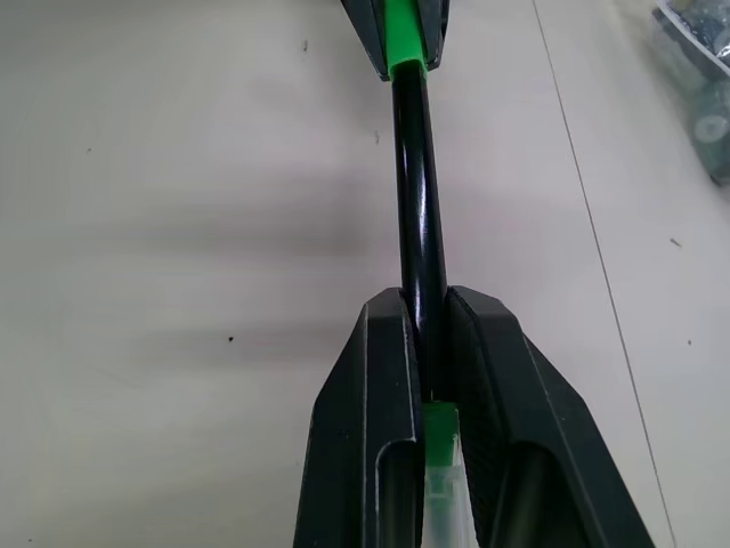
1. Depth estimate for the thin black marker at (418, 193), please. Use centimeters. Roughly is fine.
10 cm
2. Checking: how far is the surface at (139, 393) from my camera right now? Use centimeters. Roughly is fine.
16 cm
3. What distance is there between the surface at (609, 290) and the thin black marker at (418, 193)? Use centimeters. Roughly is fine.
26 cm
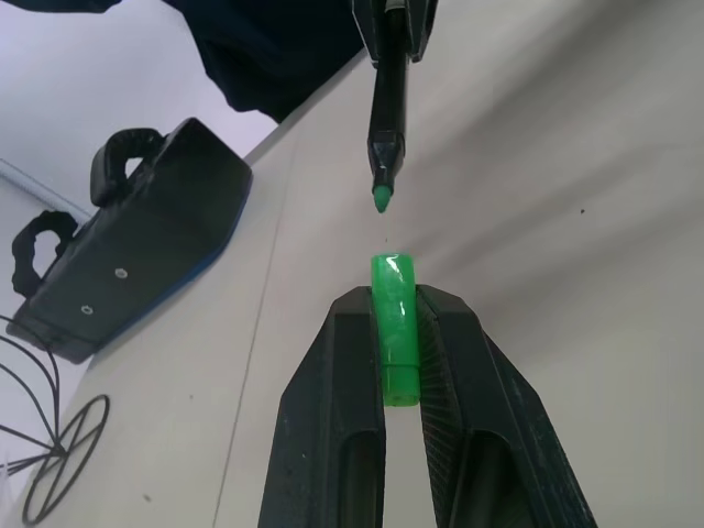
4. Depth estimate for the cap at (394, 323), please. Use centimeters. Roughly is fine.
9 cm
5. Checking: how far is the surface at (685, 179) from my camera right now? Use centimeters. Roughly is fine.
15 cm
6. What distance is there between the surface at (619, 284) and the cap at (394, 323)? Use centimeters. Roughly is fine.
10 cm
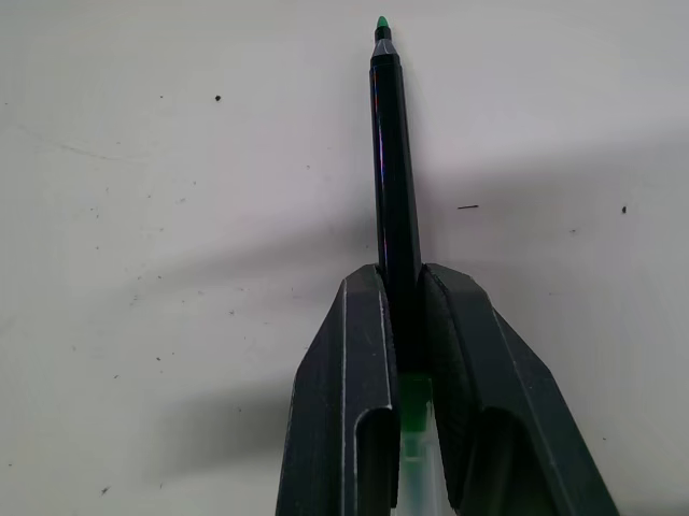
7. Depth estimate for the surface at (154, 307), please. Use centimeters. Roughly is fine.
11 cm
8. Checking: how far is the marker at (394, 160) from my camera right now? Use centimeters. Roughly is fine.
10 cm
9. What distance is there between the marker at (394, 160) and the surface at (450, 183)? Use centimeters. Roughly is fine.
2 cm
